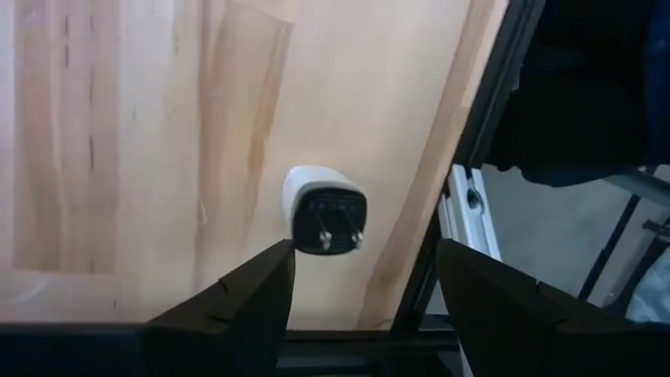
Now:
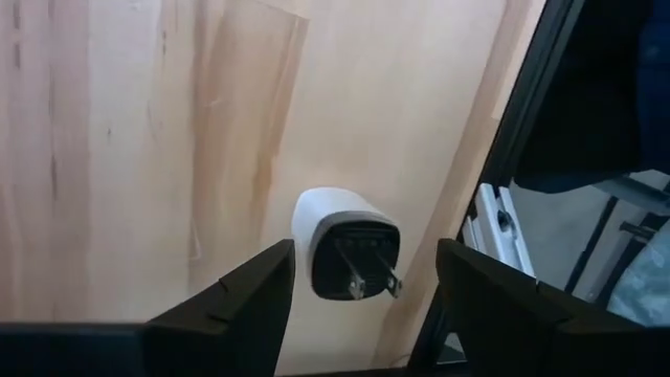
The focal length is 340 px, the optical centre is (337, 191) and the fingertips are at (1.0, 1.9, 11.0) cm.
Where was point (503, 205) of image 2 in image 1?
[473, 185]
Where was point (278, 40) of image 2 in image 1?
[268, 41]
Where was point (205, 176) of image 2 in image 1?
[209, 154]
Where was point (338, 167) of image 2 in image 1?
[321, 148]
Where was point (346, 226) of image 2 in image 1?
[319, 192]
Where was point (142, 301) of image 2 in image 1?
[159, 258]
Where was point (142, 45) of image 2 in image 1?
[160, 47]
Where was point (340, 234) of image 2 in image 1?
[315, 198]
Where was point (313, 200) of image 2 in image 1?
[297, 173]
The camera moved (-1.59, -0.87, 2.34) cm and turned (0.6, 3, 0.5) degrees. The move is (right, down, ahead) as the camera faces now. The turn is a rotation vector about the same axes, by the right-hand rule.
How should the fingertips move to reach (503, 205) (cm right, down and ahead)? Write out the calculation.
In image 1: (473, 185)
Lens distortion: small
With the camera's turn undone = (473, 185) rotated by (-0.6, -3, -0.5) degrees = (453, 188)
Parallax in x = 453 − 503 = -50 px
Pixels from centre = 453 − 337 = 116 px
Depth = (focal length × move right − pixels from centre × move ahead) / parallax = (340 × (-1.59) − 116 × 2.34) / (-50) = (-540.6 − 271.44) / (-50) = -812.04 / (-50) = 16.2 cm
Right of the camera = (x − centre x) × depth / focal length = (503 − 337) × 16.2 / 340 = 7.9 cm
Down from the camera = (y − centre y) × depth / focal length = (205 − 191) × 16.2 / 340 = 0.7 cm
Offset = (right, down, depth) − fingertips = (7.9, 0.7, 16.2) − (1.0, 1.9, 11.0) = (6.9, -1.2, 5.2) cm
Between the fingers? no
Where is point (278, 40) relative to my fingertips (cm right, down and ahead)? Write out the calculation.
In image 1: (268, 41)
Lens distortion: small
With the camera's turn undone = (268, 41) rotated by (-0.6, -3, -0.5) degrees = (248, 44)
Parallax in x = 248 − 278 = -30 px
Pixels from centre = 248 − 337 = -89 px
Depth = (focal length × move right − pixels from centre × move ahead) / parallax = (340 × (-1.59) − (-89) × 2.34) / (-30) = (-540.6 − (-208.26)) / (-30) = -332.34 / (-30) = 11.1 cm
Right of the camera = (x − centre x) × depth / focal length = (278 − 337) × 11.1 / 340 = -1.9 cm
Down from the camera = (y − centre y) × depth / focal length = (40 − 191) × 11.1 / 340 = -4.9 cm
Offset = (right, down, depth) − fingertips = (-1.9, -4.9, 11.1) − (1.0, 1.9, 11.0) = (-2.9, -6.8, 0.1) cm
Between the fingers? no
